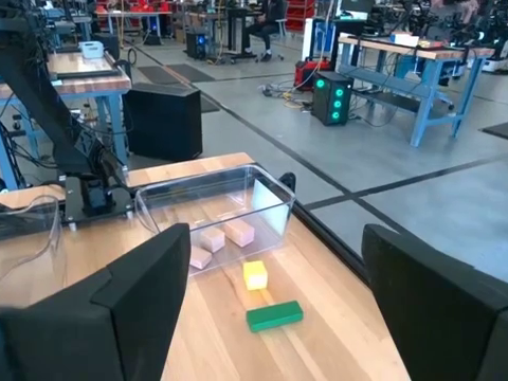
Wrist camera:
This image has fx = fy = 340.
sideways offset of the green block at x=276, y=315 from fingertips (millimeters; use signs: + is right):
40
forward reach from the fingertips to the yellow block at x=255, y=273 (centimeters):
34.0
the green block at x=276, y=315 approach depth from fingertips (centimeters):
27.6
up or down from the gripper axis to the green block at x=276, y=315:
down
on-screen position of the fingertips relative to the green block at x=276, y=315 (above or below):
above
